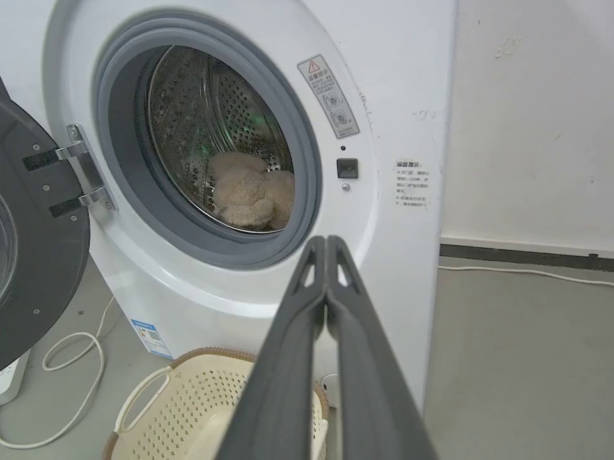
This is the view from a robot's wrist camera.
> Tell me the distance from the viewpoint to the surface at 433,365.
roughly 64.2 centimeters
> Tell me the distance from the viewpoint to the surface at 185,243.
roughly 51.1 centimeters
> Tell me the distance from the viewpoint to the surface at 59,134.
roughly 46.5 centimeters
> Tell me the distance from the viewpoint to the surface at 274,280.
roughly 47.0 centimeters
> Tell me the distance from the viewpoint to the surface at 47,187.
roughly 44.4 centimeters
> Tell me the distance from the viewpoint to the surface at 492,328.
roughly 69.6 centimeters
